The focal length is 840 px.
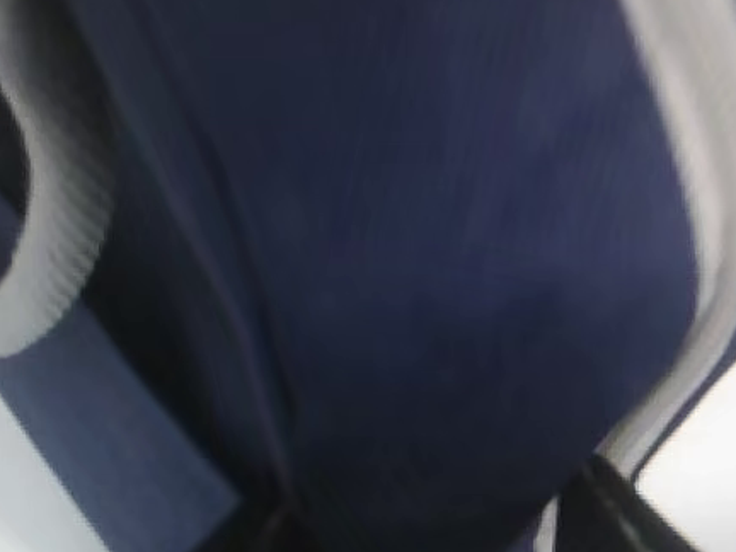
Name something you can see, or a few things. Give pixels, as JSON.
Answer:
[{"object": "lunch bag", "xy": [445, 254]}]

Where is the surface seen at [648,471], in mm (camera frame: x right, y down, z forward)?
(108, 75, 316)

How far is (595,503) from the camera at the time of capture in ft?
0.32

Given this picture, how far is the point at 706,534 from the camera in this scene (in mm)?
312

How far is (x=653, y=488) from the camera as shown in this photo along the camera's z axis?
1.029 ft

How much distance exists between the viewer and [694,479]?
319 millimetres

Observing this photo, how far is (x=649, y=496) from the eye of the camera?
312mm

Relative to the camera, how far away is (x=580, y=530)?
103 mm

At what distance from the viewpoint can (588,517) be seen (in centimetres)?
9.9

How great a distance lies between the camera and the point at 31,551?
0.27 m

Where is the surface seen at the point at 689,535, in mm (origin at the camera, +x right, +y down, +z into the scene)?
(122, 99, 310)
